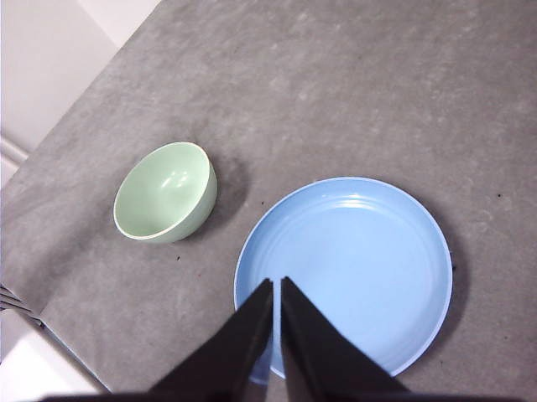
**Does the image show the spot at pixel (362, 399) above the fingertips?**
No.

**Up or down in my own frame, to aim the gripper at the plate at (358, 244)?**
It's down in the gripper's frame.

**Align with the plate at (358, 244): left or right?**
Right, as far as I can tell.

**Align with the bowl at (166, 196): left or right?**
Left, as far as I can tell.

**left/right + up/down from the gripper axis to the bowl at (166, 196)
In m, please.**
Move the gripper 0.146 m left and 0.108 m down.

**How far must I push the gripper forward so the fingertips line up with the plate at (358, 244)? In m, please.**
Looks like 0.223 m.

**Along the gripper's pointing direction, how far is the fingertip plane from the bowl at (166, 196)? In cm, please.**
That'd be 37.2 cm.

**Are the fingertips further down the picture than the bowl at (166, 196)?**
Yes.

